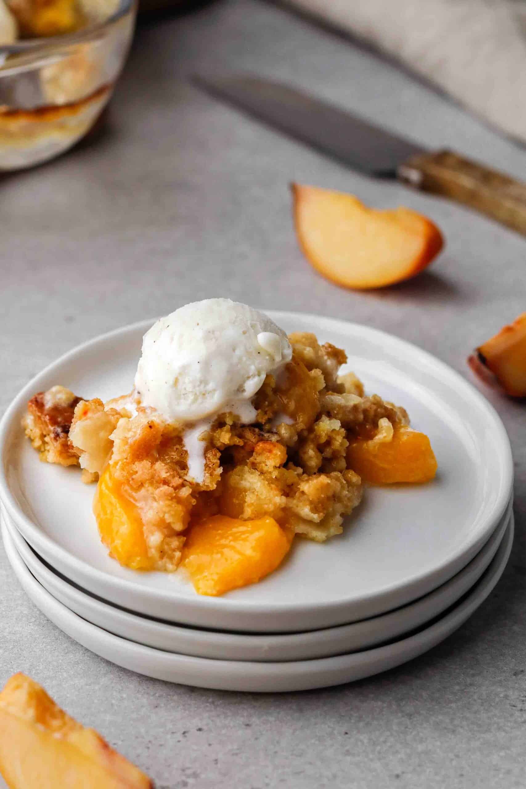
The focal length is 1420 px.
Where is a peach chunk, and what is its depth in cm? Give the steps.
Pixel: (361, 239)
Edge pixels: (295, 218), (432, 258)
Size in pixels = √((432 - 295)² + (258 - 218)²) = 143 px
Actual size ≈ 6.1 cm
Depth = focal length · actual size / size in pixels = 1420 · 6.1 / 143 = 60.6 cm
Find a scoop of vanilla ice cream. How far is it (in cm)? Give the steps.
Pixel: (209, 360)
Edge pixels: (135, 386), (285, 333)
Size in pixels = √((285 - 135)² + (386 - 333)²) = 159 px
Actual size ≈ 4.7 cm
Depth = focal length · actual size / size in pixels = 1420 · 4.7 / 159 = 42.0 cm
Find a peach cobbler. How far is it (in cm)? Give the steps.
Pixel: (229, 447)
Edge pixels: (42, 457), (421, 435)
Size in pixels = √((421 - 42)² + (457 - 435)²) = 380 px
Actual size ≈ 11.2 cm
Depth = focal length · actual size / size in pixels = 1420 · 11.2 / 380 = 41.9 cm
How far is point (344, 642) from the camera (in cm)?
39.3
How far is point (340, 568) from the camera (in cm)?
40.7
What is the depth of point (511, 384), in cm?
52.5
